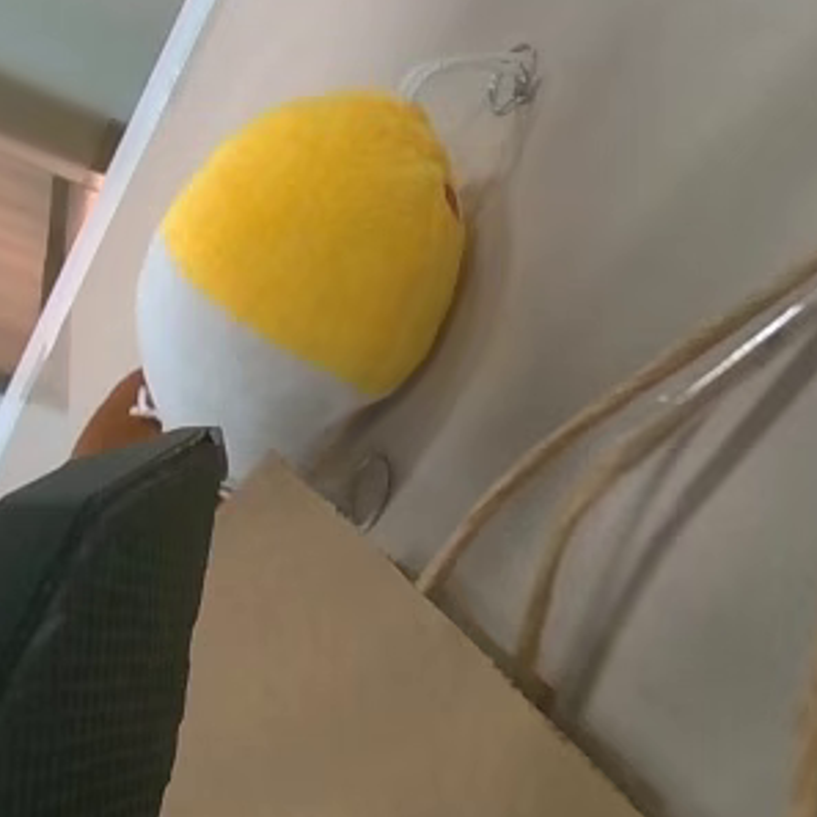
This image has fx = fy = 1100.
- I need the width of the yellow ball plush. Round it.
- about 8 cm
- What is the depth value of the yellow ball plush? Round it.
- about 23 cm
